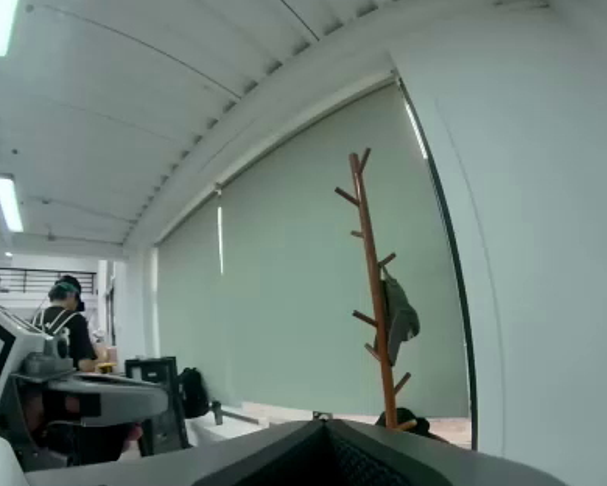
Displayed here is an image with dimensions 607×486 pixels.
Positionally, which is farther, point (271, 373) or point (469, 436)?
point (271, 373)

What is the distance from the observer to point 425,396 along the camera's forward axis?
0.870 m

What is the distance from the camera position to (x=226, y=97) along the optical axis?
2.059 meters

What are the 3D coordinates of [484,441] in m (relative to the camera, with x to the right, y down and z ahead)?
(0.678, 0.714, 0.516)

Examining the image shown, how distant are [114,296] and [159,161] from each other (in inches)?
134.24

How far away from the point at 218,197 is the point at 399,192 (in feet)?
6.215

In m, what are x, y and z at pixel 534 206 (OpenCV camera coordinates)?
(0.787, -0.176, 0.610)

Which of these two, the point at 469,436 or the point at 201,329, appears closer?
the point at 469,436

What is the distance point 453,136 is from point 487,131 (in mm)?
140

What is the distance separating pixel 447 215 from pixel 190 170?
267.0 cm

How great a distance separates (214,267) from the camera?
2.309m

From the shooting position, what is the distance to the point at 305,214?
62.71 inches

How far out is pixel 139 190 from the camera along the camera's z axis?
306.3 centimetres

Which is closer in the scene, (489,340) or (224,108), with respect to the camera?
(489,340)

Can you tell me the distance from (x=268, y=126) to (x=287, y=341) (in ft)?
5.660

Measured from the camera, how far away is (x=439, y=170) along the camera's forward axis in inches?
34.05

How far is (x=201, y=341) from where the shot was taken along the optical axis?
230.7 centimetres

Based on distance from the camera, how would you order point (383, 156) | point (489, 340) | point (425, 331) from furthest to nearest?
point (383, 156)
point (425, 331)
point (489, 340)

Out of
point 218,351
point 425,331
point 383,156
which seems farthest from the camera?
point 218,351

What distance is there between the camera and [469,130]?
81.3cm

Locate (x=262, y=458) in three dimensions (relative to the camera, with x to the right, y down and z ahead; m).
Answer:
(-0.015, 0.065, 0.054)

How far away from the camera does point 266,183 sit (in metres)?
1.952

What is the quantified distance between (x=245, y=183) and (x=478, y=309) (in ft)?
6.683
